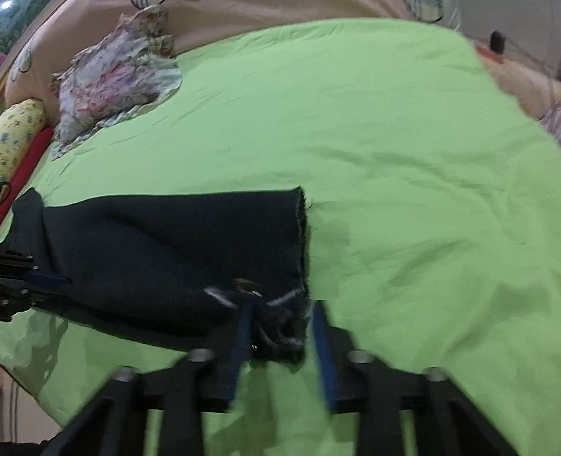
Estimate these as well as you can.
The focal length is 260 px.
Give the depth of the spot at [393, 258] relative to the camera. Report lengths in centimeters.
Looks like 15.1 cm.
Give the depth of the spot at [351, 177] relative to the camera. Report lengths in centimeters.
Looks like 20.5 cm.
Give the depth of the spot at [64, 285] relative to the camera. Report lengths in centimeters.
Looks like 17.2 cm.
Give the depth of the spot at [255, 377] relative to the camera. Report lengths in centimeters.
Looks like 12.9 cm.
